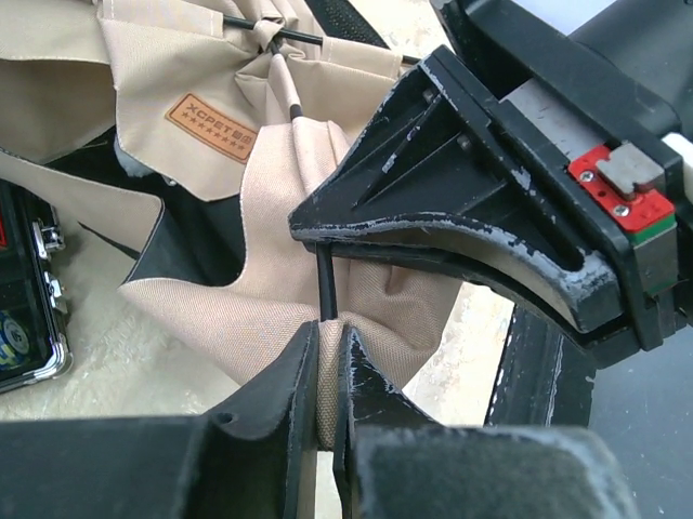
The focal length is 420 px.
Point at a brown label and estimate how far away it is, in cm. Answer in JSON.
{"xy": [193, 116], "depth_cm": 23.6}
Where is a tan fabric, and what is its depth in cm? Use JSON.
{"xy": [242, 323], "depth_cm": 15.9}
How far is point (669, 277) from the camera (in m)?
0.084
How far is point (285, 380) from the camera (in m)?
0.093
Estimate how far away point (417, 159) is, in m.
0.139
